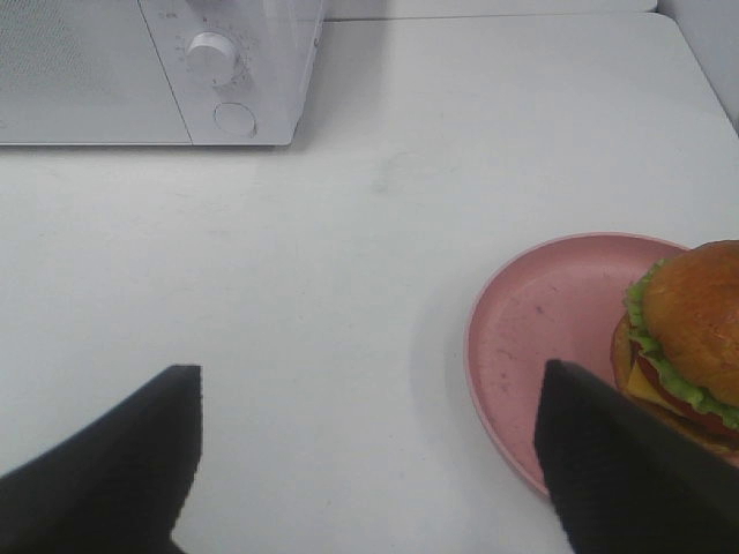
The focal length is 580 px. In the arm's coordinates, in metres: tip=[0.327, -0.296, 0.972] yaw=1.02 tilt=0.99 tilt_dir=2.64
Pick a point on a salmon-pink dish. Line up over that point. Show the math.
Salmon-pink dish: at (543, 324)
Spot straight below the gripper: below the image
Gap right in the image ≈ 0.110 m
Gap up in the image ≈ 0.150 m
Image right, in the arm's axes = (cos(yaw), sin(yaw)) = (cos(1.02), sin(1.02)) = (0.523, 0.852)
Image up, in the arm's axes = (-sin(yaw), cos(yaw)) = (-0.852, 0.523)
Move = gap right × image right + gap up × image up = 0.110 × (0.523, 0.852) + 0.150 × (-0.852, 0.523) = (-0.070, 0.172) m
Goal = tip + move = (0.327, -0.296) + (-0.070, 0.172) = (0.257, -0.124) m
Length of the move = √((-0.070)² + 0.172²) = 0.186 m
Lined up before the move (within 0.02 m)? 0.186 ≥ 0.02, so no
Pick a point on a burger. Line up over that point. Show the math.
Burger: at (689, 335)
Spot straight below the gripper: below the image
Gap right in the image ≈ 0.156 m
Gap up in the image ≈ 0.095 m
Image right, in the arm's axes = (cos(yaw), sin(yaw)) = (cos(1.02), sin(1.02)) = (0.523, 0.852)
Image up, in the arm's axes = (-sin(yaw), cos(yaw)) = (-0.852, 0.523)
Move = gap right × image right + gap up × image up = 0.156 × (0.523, 0.852) + 0.095 × (-0.852, 0.523) = (0.001, 0.183) m
Goal = tip + move = (0.327, -0.296) + (0.001, 0.183) = (0.328, -0.113) m
Length of the move = √(0.001² + 0.183²) = 0.183 m
Lined up before the move (within 0.02 m)? 0.183 ≥ 0.02, so no
